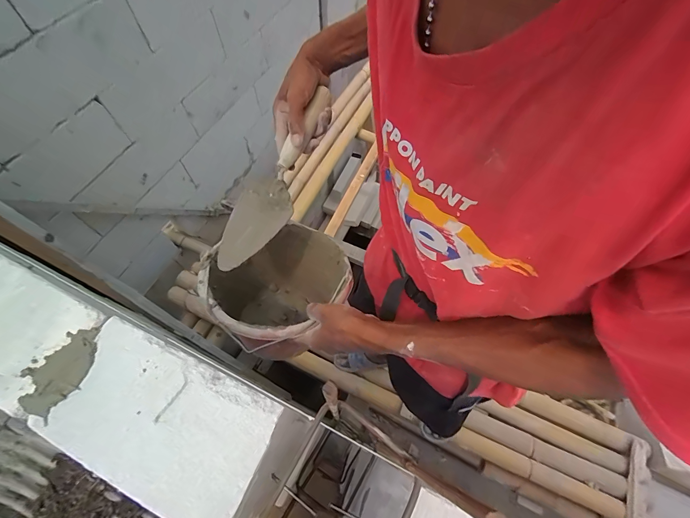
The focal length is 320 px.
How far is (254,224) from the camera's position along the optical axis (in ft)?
1.62

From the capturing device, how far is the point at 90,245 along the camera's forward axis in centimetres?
113.2

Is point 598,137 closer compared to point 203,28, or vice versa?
point 598,137

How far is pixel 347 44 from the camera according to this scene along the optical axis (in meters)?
0.46

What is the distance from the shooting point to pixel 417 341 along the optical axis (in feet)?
1.14

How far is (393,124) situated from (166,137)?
53.35 inches

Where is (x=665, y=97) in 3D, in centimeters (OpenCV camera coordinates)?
(11.4, -5.7, 11.3)

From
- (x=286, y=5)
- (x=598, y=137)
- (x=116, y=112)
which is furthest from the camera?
(x=286, y=5)

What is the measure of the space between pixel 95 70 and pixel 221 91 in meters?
0.58

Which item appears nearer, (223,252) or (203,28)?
(223,252)

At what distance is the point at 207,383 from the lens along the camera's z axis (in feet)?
0.89

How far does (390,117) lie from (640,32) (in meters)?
0.15

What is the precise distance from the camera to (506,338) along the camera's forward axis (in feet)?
1.00

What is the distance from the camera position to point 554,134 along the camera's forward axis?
13.9 cm

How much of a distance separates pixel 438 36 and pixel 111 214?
4.437 feet

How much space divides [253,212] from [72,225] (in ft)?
3.05

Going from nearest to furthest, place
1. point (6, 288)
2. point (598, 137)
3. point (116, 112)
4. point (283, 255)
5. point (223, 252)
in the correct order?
point (598, 137)
point (6, 288)
point (223, 252)
point (283, 255)
point (116, 112)

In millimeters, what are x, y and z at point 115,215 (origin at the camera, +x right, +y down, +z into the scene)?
(-856, -161, 1189)

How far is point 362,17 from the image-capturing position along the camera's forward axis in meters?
0.45

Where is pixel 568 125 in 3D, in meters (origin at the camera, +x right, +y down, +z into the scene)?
(0.094, -0.056, 0.134)

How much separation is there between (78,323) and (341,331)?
258 mm

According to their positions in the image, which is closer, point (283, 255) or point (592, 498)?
point (283, 255)

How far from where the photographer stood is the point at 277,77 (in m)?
1.77
